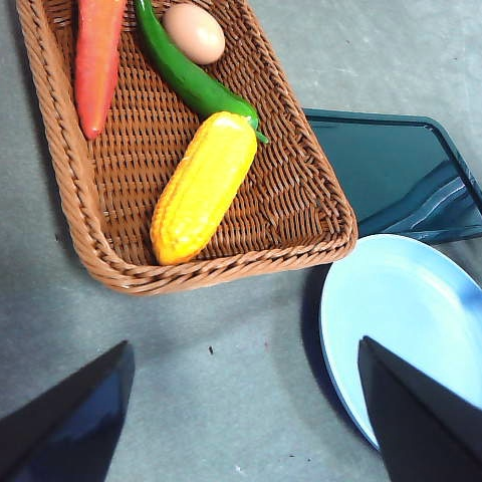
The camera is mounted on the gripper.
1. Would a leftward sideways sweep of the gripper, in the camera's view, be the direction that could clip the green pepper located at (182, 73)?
Yes.
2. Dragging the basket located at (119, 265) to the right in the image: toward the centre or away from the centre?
Toward the centre.
